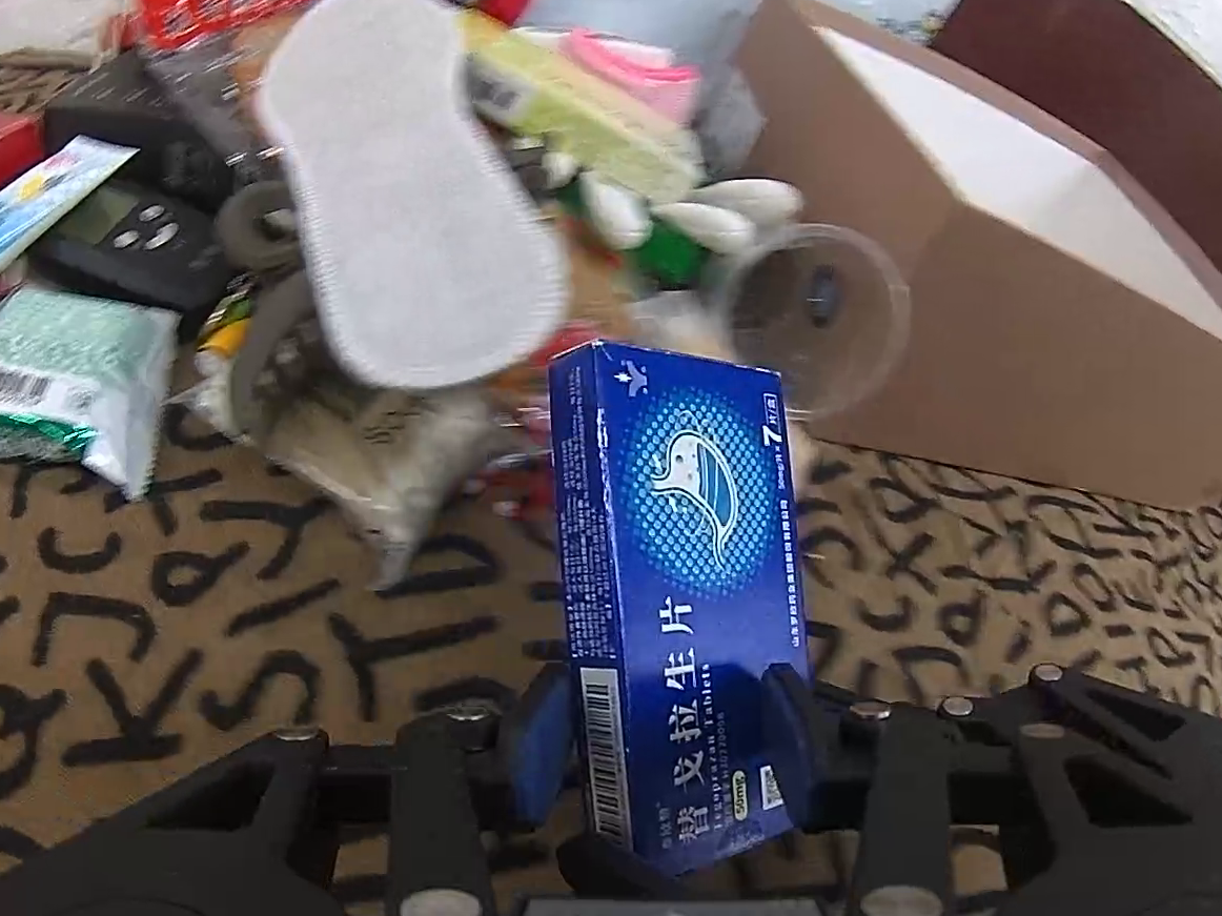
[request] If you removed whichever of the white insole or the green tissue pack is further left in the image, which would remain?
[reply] the white insole
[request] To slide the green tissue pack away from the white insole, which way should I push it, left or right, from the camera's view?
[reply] left
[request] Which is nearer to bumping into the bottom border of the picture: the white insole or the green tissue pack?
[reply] the green tissue pack
